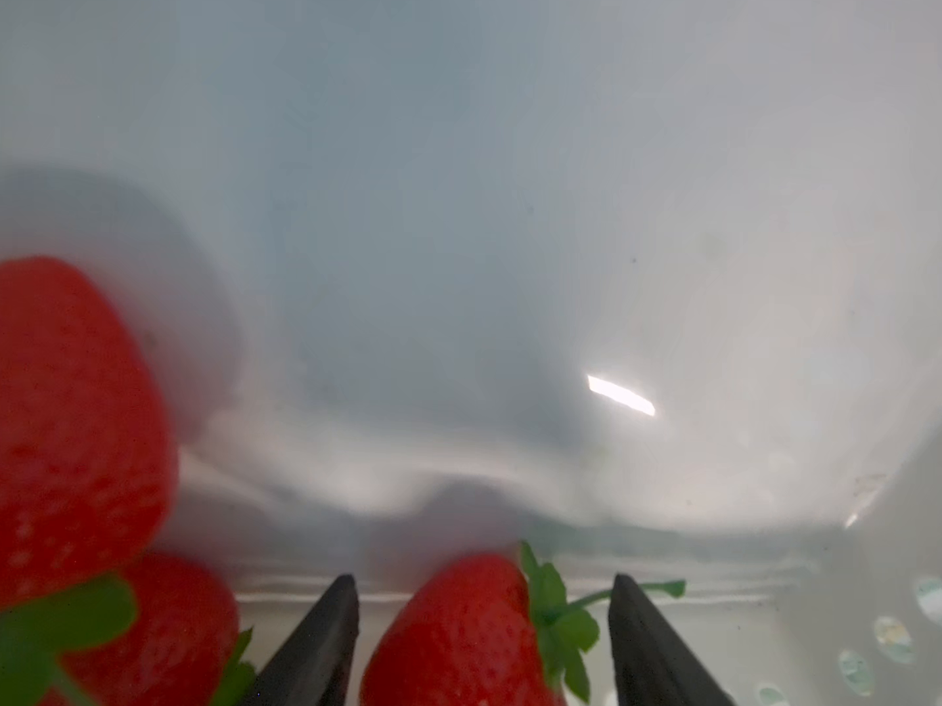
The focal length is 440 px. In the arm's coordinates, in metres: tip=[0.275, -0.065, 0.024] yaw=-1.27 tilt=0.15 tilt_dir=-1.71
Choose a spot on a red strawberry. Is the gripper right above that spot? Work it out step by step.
Red strawberry: pixel (154, 673)
Spot straight below the gripper: (474, 600)
Gap right in the image ≈ -0.055 m
Gap up in the image ≈ 0.012 m, after correcting for the viewing angle (in raw pixels, the point is below the landing spot)
Image right, in the arm's axes = (cos(yaw), sin(yaw)) = (cos(-1.27), sin(-1.27)) = (0.296, -0.955)
Image up, in the arm's axes = (-sin(yaw), cos(yaw)) = (0.955, 0.296)
Move = gap right × image right + gap up × image up = -0.055 × (0.296, -0.955) + 0.012 × (0.955, 0.296) = (-0.005, 0.056) m
New position = tip + move = (0.275, -0.065) + (-0.005, 0.056) = (0.270, -0.009) m
Length of the move = √((-0.005)² + 0.056²) = 0.056 m
Lined up (within 0.02 m)? 0.056 ≥ 0.02, so no
